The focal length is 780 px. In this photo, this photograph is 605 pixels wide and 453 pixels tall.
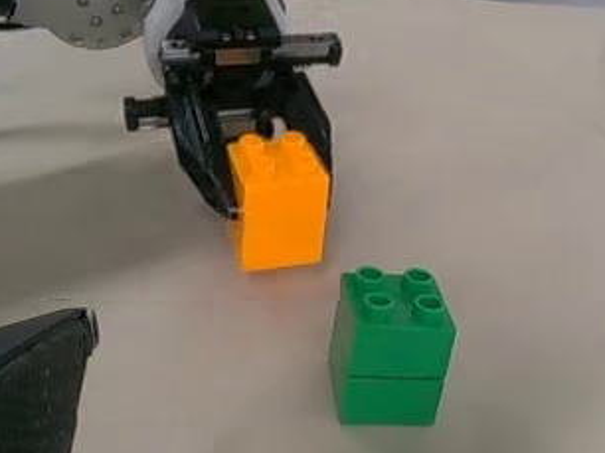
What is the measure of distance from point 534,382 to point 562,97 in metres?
0.352

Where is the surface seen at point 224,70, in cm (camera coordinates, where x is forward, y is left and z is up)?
(33.4, 3.3, 6.5)

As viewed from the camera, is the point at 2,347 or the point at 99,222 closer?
the point at 2,347

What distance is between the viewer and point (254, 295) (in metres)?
0.309

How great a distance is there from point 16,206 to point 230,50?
0.398 feet

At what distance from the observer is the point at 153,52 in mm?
344

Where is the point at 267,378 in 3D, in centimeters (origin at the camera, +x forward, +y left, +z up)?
(26.6, 1.2, -5.2)

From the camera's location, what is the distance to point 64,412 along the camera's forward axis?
0.303 feet

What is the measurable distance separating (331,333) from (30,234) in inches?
5.49

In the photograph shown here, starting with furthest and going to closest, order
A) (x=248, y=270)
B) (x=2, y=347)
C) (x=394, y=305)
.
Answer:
(x=248, y=270), (x=394, y=305), (x=2, y=347)

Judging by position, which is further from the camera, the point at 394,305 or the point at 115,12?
the point at 115,12

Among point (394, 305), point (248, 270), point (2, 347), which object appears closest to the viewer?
point (2, 347)

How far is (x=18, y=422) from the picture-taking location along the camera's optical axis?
0.078 m

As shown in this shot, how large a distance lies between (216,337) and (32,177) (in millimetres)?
153

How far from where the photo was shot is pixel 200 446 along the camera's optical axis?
23.5cm

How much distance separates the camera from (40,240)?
0.333 metres

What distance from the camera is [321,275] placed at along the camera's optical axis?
328mm

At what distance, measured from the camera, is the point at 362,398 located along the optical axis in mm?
240

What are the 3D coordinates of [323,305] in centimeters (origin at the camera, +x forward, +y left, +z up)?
(30.8, -0.8, -3.1)

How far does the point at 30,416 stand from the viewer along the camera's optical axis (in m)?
0.081

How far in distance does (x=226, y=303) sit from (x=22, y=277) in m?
0.080

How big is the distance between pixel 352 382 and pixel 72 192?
0.645 feet
